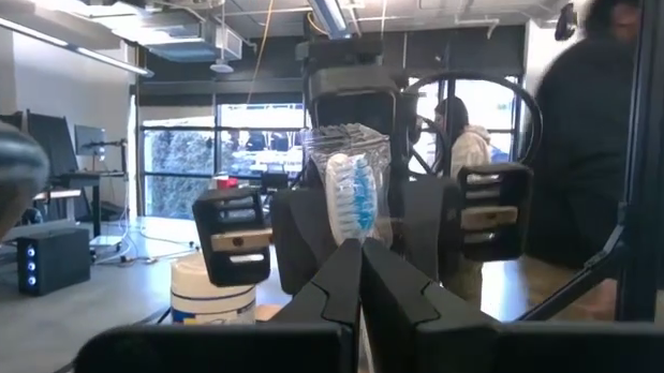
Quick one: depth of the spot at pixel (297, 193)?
From the look of it, the spot at pixel (297, 193) is 0.18 metres from the camera.
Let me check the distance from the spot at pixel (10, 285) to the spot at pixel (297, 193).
Straight-line distance, the spot at pixel (10, 285) to the spot at pixel (297, 193): 4.09 metres.
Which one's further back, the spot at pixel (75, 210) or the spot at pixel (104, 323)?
As for the spot at pixel (75, 210) and the spot at pixel (104, 323), the farther away is the spot at pixel (75, 210).
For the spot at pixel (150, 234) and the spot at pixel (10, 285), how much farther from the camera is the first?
The distance from the camera to the spot at pixel (150, 234) exceeds that to the spot at pixel (10, 285) by 1.76 metres.
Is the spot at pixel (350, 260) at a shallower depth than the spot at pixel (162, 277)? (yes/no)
yes
